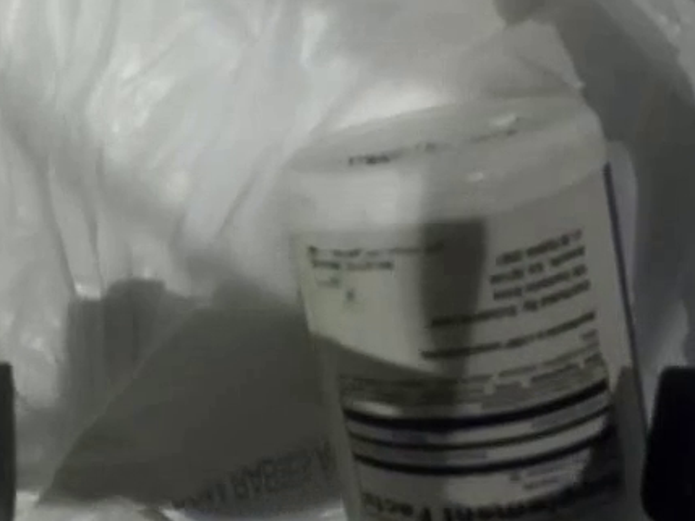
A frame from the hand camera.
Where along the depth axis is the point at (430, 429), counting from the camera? 167mm
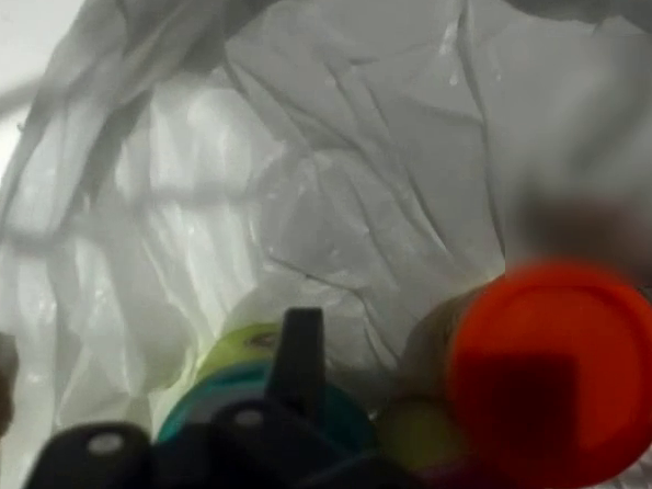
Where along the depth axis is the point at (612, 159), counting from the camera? 181mm
